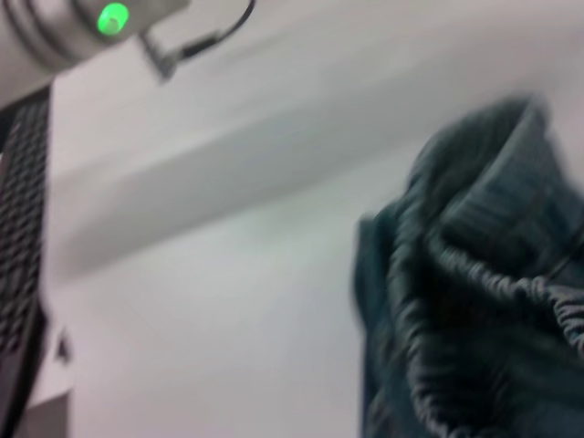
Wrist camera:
The spot at pixel (231, 172) is it farther from camera than the spot at pixel (266, 393)? Reply YES or NO.
Answer:
YES.
The spot at pixel (12, 332): more than 6 inches from the lens or not? Reply YES or NO.
Answer:
YES.
Say which is more distant from the camera: the spot at pixel (347, 148) or the spot at pixel (197, 415).
Answer:
The spot at pixel (347, 148).
What distance is there between the spot at pixel (504, 27) and the spot at pixel (151, 255) (inches)?
Answer:
10.2 inches.
How far away from the viewer does the spot at pixel (504, 27) sit (inches)?
Answer:
13.4 inches.
I want to know how far the spot at pixel (151, 255) is from the camera. Measure in inches.
Answer:
13.7 inches.
